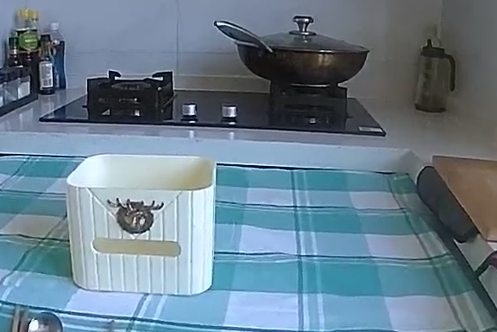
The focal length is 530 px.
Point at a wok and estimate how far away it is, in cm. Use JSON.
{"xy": [311, 59], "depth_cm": 110.2}
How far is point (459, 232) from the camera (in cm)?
61.7
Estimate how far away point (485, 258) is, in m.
0.523
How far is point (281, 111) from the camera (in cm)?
118.4
